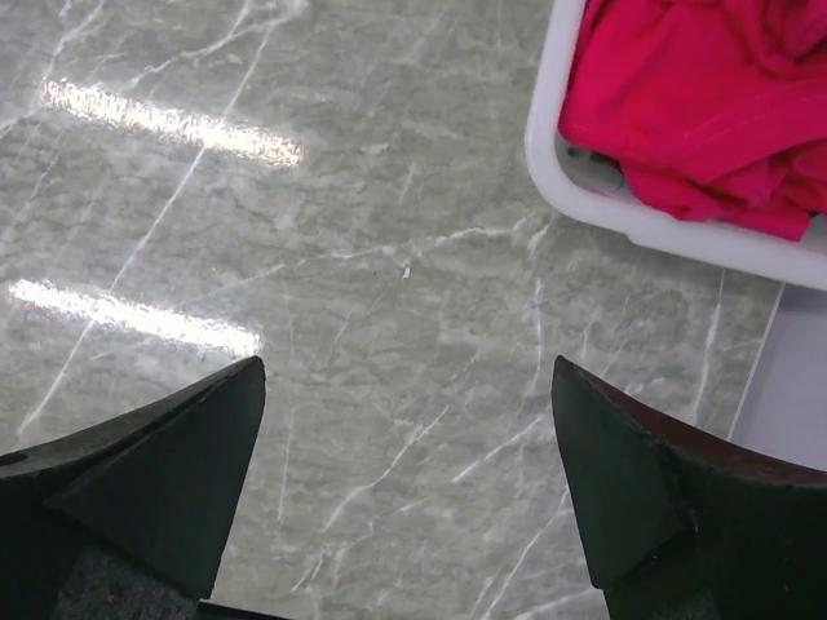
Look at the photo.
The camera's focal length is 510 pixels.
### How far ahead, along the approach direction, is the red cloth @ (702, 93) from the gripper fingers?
0.143m

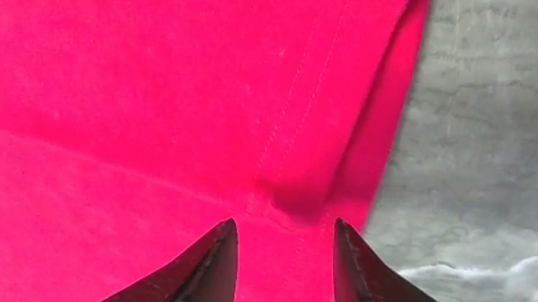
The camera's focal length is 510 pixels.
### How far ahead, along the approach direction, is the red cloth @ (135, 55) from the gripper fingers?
0.050m

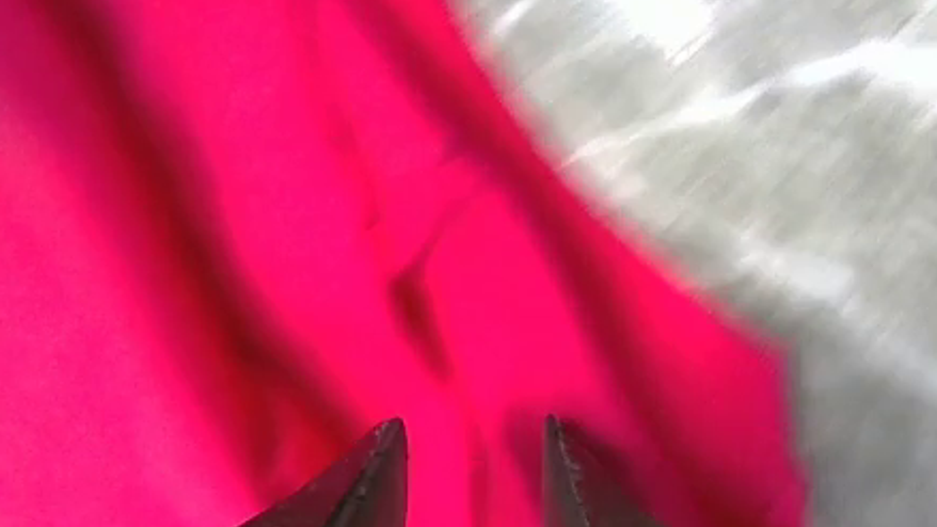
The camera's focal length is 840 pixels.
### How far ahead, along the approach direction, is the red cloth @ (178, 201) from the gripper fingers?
0.063m

